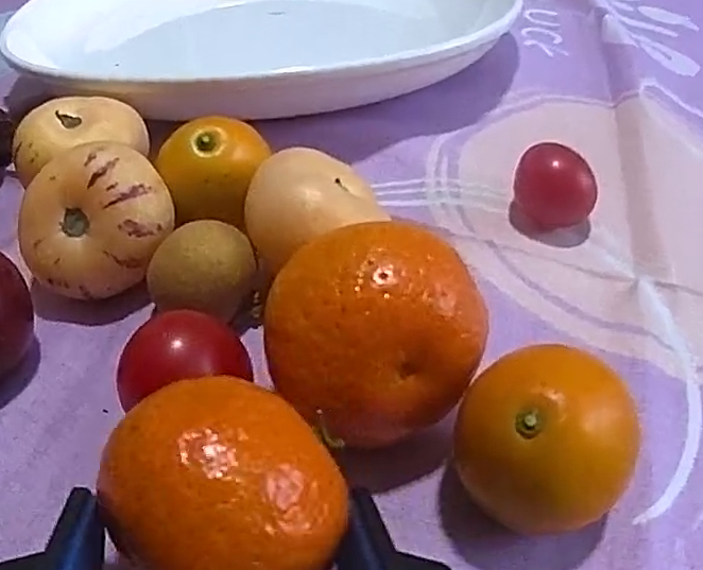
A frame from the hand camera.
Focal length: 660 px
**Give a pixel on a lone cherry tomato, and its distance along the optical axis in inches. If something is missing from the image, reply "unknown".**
(554,185), 7.6 inches

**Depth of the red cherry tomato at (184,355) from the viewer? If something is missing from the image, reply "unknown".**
roughly 5.1 inches

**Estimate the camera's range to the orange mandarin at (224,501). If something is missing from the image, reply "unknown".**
roughly 3.7 inches

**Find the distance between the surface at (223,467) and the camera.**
roughly 3.8 inches

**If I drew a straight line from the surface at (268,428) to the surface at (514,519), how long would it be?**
roughly 2.0 inches

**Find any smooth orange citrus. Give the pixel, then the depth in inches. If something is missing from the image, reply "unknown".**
(546,438), 4.3 inches

